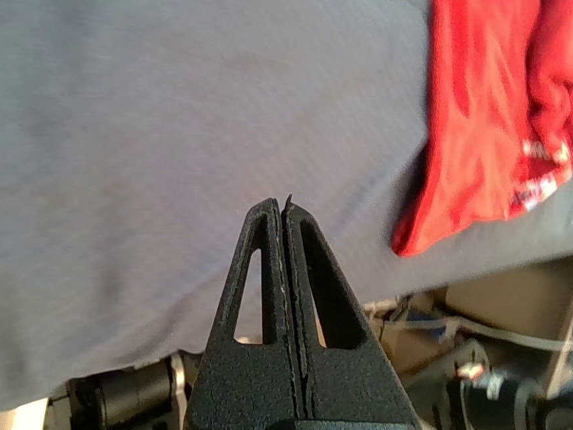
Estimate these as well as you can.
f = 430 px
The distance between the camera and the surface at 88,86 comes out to 16 cm.
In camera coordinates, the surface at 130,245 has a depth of 19 cm.
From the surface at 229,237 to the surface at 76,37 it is 12 cm.
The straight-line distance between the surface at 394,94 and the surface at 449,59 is 6 cm.
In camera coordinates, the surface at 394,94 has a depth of 30 cm.
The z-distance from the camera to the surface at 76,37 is 15 cm.
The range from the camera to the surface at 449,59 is 32 cm.
